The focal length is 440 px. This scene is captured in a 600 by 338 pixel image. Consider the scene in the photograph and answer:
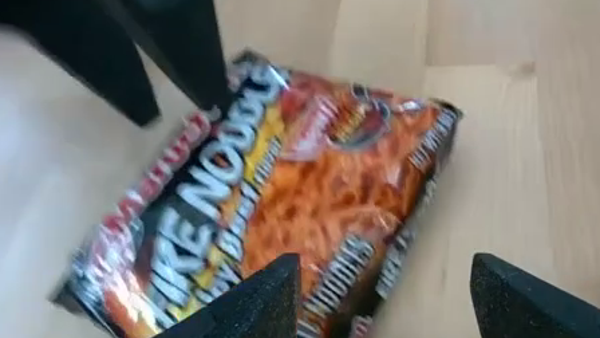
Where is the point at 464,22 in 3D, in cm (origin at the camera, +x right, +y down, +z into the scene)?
(8.0, -7.1, 20.8)

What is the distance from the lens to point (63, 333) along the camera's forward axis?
0.182m

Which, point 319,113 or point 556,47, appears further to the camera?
point 556,47

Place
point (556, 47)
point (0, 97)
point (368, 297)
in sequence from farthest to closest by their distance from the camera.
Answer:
point (0, 97), point (556, 47), point (368, 297)

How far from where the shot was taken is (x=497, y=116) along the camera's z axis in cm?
17.5

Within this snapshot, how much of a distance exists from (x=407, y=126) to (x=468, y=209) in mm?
41

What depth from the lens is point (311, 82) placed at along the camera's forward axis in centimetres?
16.6

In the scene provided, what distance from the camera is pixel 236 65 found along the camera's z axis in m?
0.177

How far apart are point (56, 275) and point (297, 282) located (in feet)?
0.486

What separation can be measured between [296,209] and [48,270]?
129 millimetres

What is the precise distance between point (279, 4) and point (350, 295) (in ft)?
0.603

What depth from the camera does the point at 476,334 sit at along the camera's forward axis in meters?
0.135

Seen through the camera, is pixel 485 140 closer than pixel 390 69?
Yes

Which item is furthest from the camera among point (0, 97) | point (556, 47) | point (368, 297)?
point (0, 97)

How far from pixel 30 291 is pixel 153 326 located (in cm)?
9.7

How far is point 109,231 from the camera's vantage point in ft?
0.504

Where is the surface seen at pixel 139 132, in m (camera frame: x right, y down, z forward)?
(-0.081, -0.018, 0.232)

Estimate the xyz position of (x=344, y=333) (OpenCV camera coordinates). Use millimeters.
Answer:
(14, 51, 131)

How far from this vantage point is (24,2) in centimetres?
18.4

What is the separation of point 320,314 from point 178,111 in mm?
143

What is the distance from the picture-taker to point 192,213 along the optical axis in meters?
0.148

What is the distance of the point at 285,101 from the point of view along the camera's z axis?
16.3 centimetres

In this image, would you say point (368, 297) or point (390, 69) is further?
point (390, 69)
